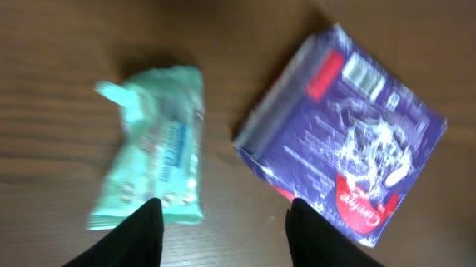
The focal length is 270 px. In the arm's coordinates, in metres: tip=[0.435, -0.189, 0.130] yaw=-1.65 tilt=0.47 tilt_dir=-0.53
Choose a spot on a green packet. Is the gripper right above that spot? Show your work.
Green packet: pixel (154, 171)
Where the gripper would land: (191, 158)
Error right in the picture ~ -0.027 m
Error up in the picture ~ -0.007 m
Picture right, in the arm's axes = (cos(yaw), sin(yaw)) = (cos(-1.65), sin(-1.65)) = (-0.079, -0.997)
Picture up, in the arm's axes = (-sin(yaw), cos(yaw)) = (0.997, -0.079)
Move = error right * picture right + error up * picture up = -0.027 * (-0.079, -0.997) + (-0.007) * (0.997, -0.079) = (-0.005, 0.027) m
Target = tip + move = (0.435, -0.189) + (-0.005, 0.027) = (0.430, -0.162) m
Length of the move = sqrt((-0.005)**2 + 0.027**2) = 0.027 m
Lined up (within 0.02 m)? 0.027 >= 0.02, so no
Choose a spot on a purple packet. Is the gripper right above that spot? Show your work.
Purple packet: pixel (341, 133)
Where the gripper would land: (191, 158)
Error right in the picture ~ 0.100 m
Error up in the picture ~ 0.021 m
Picture right, in the arm's axes = (cos(yaw), sin(yaw)) = (cos(-1.65), sin(-1.65)) = (-0.079, -0.997)
Picture up, in the arm's axes = (-sin(yaw), cos(yaw)) = (0.997, -0.079)
Move = error right * picture right + error up * picture up = 0.100 * (-0.079, -0.997) + 0.021 * (0.997, -0.079) = (0.013, -0.101) m
Target = tip + move = (0.435, -0.189) + (0.013, -0.101) = (0.448, -0.290) m
Length of the move = sqrt(0.013**2 + (-0.101)**2) = 0.102 m
Lined up (within 0.02 m)? 0.102 >= 0.02, so no
